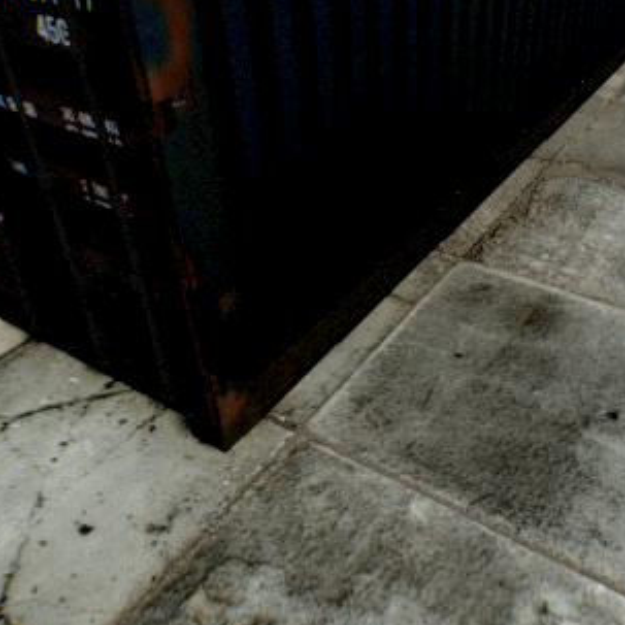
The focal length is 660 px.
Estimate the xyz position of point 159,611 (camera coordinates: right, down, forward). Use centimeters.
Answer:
(-60, 125, 310)

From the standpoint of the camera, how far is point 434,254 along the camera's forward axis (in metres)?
5.04

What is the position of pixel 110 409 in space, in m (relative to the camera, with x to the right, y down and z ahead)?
(-1.10, 0.52, 4.08)

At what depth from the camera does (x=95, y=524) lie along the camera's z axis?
11.4ft

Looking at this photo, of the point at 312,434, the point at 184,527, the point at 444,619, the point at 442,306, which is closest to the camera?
the point at 444,619

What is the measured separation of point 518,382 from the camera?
12.8ft

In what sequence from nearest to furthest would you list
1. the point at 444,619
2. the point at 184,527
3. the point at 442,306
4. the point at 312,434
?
the point at 444,619, the point at 184,527, the point at 312,434, the point at 442,306

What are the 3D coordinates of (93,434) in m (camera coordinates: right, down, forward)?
(-1.14, 0.63, 3.95)

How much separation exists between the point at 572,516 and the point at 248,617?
1.55 m

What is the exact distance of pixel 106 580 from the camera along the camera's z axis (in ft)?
10.7

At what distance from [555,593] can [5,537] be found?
255 cm

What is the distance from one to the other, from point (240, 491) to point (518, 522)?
1388 mm

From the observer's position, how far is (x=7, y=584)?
10.8 feet

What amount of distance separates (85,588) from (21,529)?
0.51 m

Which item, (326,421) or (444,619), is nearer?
(444,619)

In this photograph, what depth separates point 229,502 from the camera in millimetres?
3489

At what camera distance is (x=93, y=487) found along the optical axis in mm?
3658

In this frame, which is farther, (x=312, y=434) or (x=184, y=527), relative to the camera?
(x=312, y=434)

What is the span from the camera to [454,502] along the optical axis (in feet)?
10.9

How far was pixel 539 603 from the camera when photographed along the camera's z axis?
9.45 ft

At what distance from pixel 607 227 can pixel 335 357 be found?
104 inches

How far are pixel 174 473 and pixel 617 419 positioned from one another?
2.42m
